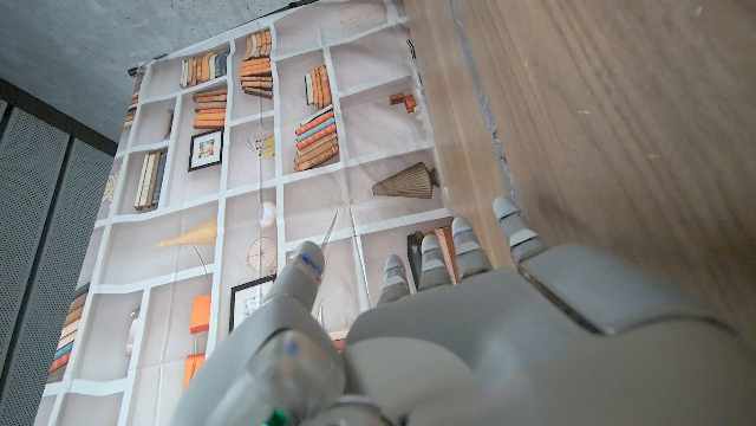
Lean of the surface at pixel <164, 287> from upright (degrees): 3
